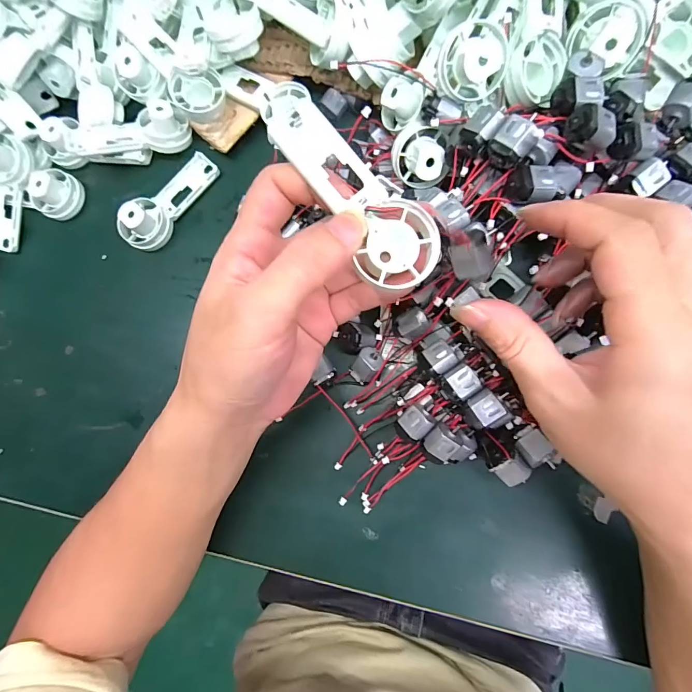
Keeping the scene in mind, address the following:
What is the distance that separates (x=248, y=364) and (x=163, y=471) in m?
0.086

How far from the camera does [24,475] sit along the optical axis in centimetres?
31.6

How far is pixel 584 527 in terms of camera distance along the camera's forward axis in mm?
255

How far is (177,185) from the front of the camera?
1.055 ft

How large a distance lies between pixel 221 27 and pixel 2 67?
170mm

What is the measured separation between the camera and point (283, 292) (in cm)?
14.9

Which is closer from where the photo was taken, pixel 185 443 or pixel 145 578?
pixel 185 443

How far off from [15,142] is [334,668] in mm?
521

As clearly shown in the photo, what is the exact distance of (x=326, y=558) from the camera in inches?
10.64

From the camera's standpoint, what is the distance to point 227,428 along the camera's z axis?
0.182 m

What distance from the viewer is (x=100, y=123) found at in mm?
312

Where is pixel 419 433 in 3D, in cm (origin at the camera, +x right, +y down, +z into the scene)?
(4.6, 5.5, 24.1)

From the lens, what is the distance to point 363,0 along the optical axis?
0.256 meters

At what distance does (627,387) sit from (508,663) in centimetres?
37.2

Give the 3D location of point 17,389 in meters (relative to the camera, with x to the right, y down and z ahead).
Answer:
(-0.275, 0.036, 0.321)

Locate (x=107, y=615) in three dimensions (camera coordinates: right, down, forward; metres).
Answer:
(-0.135, 0.152, 0.217)

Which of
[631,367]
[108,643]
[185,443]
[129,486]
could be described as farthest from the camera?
[108,643]

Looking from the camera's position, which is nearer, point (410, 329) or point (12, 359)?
point (410, 329)

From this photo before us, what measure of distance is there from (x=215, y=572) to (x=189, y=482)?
3.299 feet

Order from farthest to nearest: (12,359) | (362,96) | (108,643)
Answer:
1. (12,359)
2. (362,96)
3. (108,643)

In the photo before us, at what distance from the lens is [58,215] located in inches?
12.93

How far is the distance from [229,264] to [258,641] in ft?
1.375

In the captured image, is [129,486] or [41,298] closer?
[129,486]
